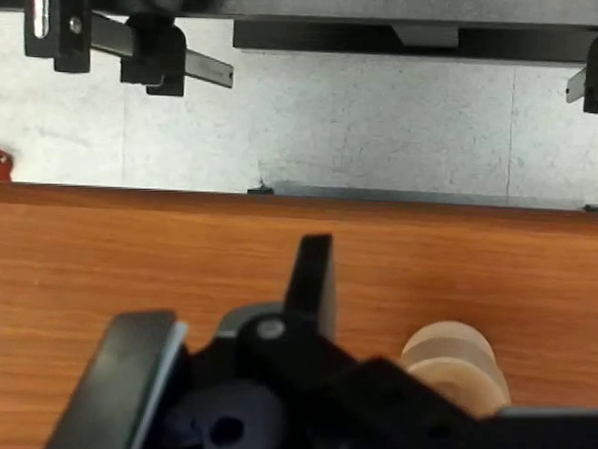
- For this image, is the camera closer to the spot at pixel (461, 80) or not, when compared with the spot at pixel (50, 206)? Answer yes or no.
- No
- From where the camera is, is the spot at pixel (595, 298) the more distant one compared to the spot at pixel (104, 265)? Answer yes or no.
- No
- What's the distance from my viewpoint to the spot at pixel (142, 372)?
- The spot at pixel (142, 372) has a depth from the camera of 0.102 metres.
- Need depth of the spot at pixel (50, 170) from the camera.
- In this image, the depth of the spot at pixel (50, 170) is roughly 1.189 metres.
